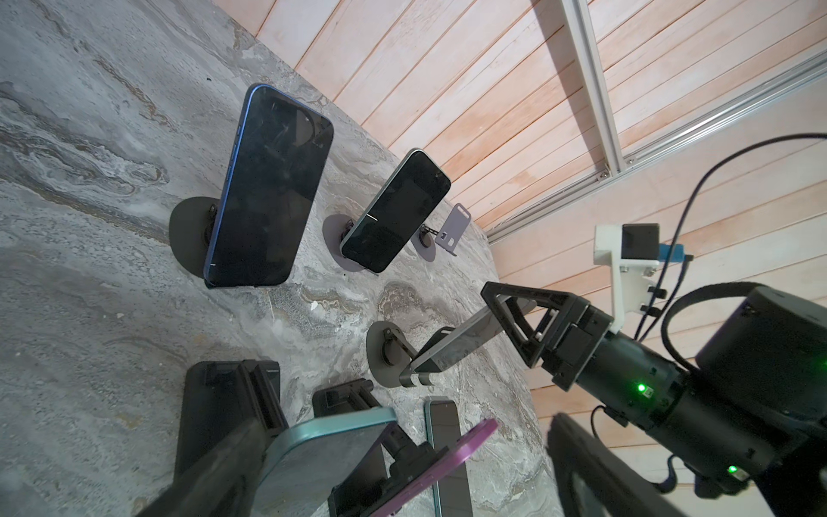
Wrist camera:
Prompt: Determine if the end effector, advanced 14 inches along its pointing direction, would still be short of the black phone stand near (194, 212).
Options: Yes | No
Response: No

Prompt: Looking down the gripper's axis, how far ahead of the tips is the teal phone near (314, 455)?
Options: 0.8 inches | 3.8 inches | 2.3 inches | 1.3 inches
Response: 0.8 inches

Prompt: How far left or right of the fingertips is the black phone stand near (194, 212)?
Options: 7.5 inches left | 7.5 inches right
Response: 7.5 inches left

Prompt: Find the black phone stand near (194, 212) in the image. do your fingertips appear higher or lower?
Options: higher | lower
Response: lower

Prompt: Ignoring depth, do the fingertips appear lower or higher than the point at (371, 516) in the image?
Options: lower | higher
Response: higher

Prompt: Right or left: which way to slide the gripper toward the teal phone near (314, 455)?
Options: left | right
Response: left

